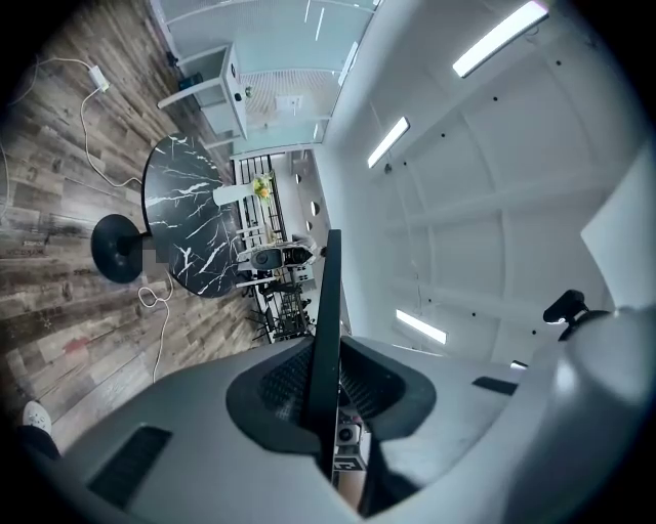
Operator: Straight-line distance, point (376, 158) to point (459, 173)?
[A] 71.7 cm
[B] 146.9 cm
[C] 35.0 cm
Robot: B
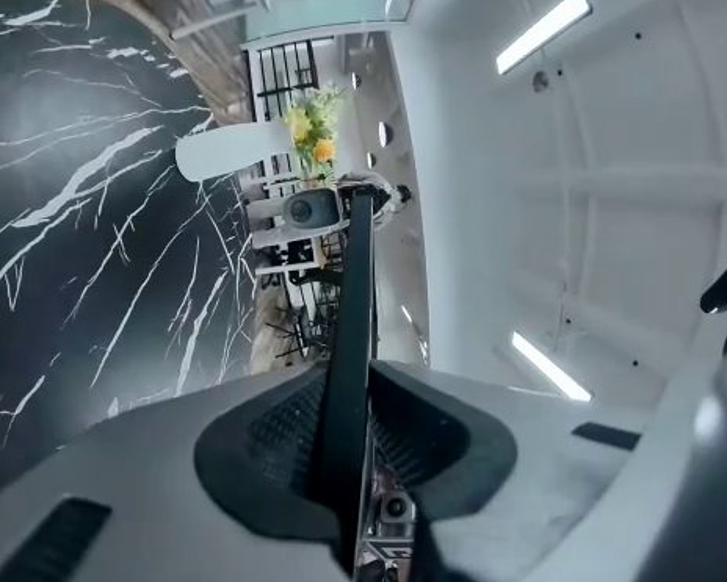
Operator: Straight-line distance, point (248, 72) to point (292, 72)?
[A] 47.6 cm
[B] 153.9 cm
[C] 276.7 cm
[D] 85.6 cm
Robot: D
